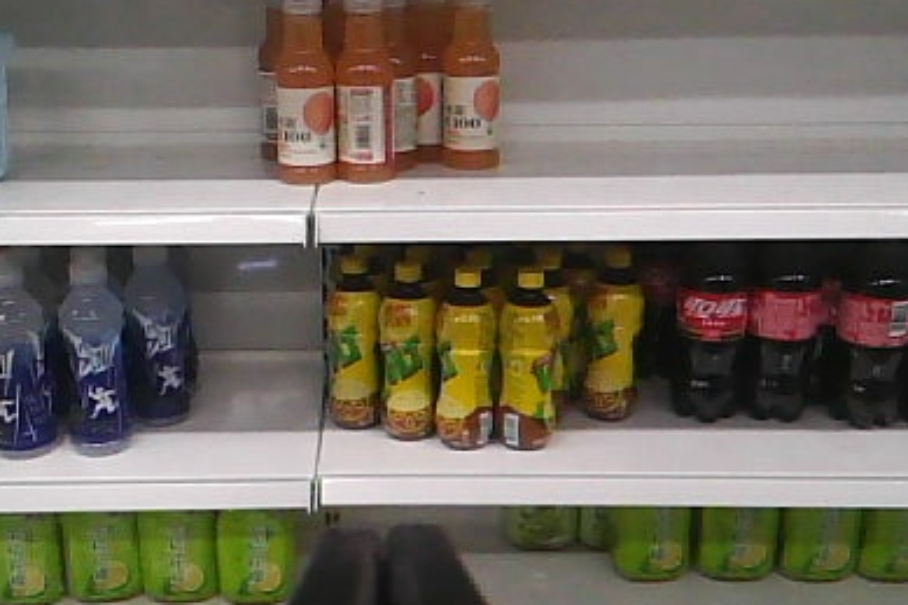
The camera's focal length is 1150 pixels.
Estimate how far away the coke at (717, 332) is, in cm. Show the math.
Actual size ~ 7.3 cm
Endpoints: (677, 330), (743, 334)
Size in pixels = sqrt((743 - 677)**2 + (334 - 330)**2) = 66 px
Distance from the camera = focal length * actual size / size in pixels = 1150 * 7.3 / 66 = 127.2 cm
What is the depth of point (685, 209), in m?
1.136
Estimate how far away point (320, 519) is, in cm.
155.4
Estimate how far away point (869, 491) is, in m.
1.242
